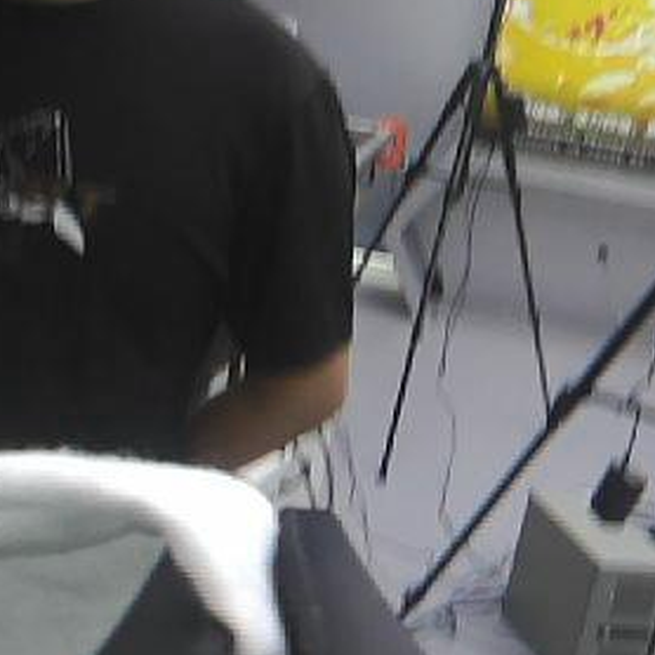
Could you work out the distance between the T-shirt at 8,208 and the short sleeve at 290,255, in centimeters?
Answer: It comes to 18.2 cm.
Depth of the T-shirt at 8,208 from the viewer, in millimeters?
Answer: It's roughly 693 mm from the lens.
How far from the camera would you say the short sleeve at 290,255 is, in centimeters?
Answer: Estimated at 75.1 cm.
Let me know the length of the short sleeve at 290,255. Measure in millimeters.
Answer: I'd guess 177 mm.
